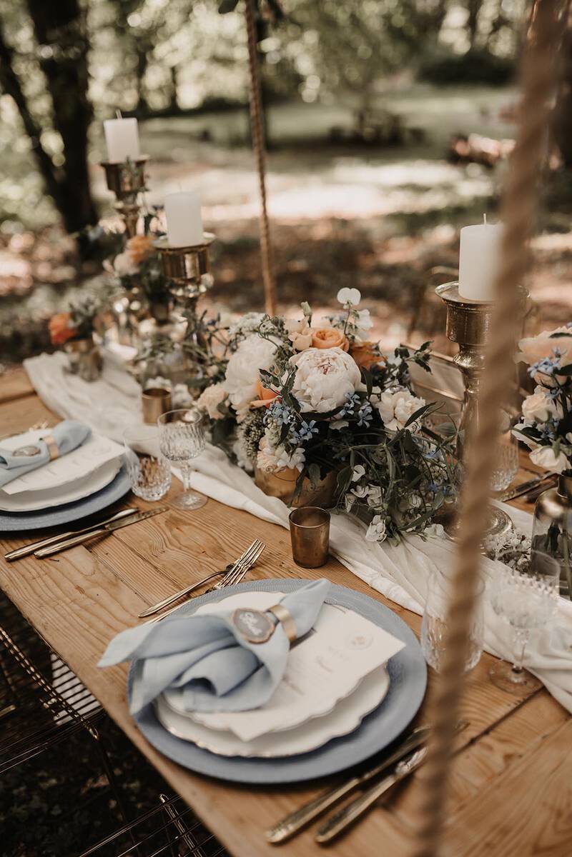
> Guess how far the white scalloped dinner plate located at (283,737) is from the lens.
approximately 4.0 ft
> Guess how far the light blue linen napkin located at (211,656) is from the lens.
approximately 4.1 ft
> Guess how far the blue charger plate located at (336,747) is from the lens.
approximately 4.0 ft
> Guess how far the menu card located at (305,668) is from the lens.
approximately 4.2 ft
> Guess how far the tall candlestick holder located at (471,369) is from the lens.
approximately 5.1 ft
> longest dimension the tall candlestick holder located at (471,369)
approximately 1.1 ft
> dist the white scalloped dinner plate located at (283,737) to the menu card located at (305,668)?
approximately 0.3 ft
